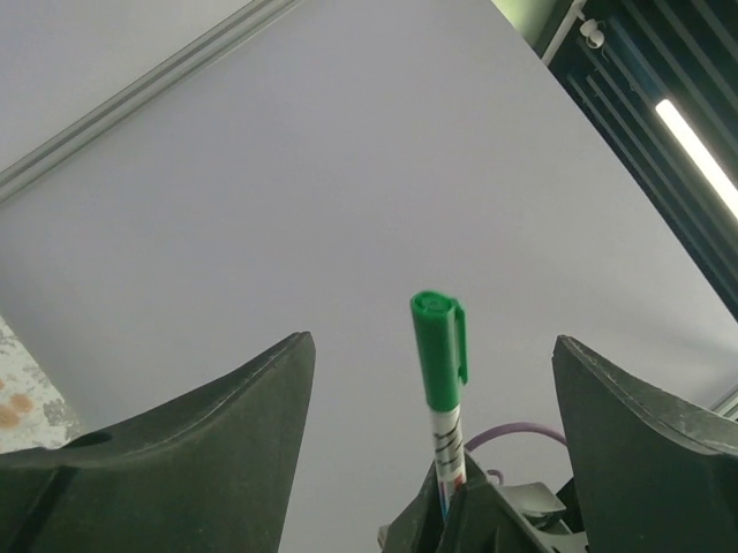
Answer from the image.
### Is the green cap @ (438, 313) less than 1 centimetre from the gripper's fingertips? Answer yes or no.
No

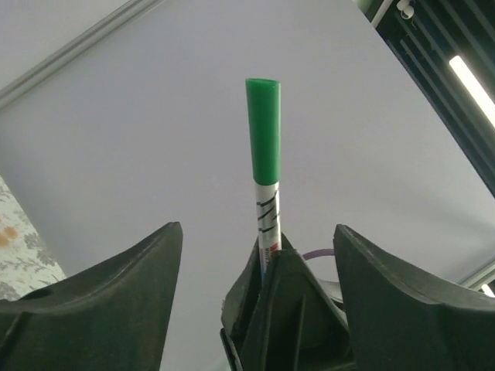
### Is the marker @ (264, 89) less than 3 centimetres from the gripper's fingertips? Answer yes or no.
No

